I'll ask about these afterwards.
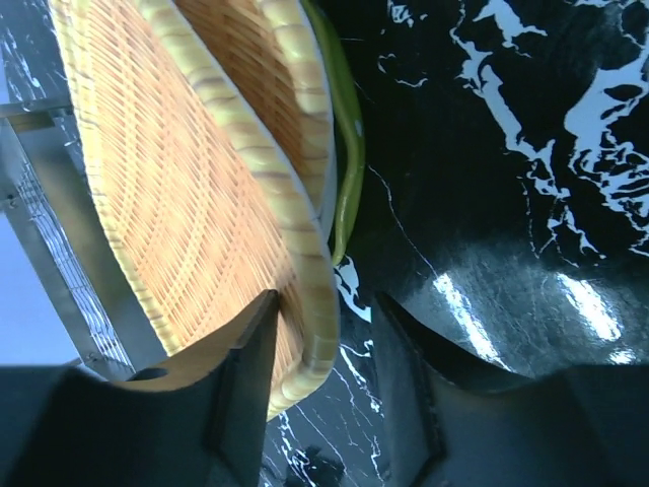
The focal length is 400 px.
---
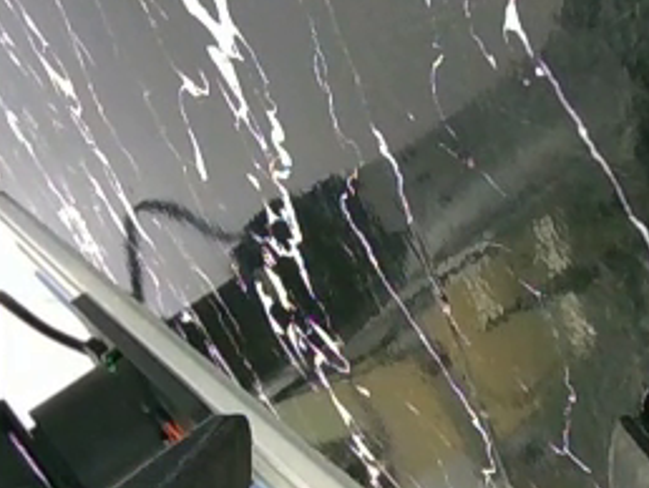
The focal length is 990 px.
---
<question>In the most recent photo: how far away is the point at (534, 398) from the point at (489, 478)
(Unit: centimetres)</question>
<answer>5 cm</answer>
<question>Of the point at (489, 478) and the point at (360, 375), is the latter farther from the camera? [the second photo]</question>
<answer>yes</answer>
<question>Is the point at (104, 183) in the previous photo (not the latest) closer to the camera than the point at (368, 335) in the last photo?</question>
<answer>no</answer>
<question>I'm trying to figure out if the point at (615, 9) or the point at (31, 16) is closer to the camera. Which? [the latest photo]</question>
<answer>the point at (615, 9)</answer>
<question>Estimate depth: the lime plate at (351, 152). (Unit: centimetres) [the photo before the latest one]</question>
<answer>16 cm</answer>
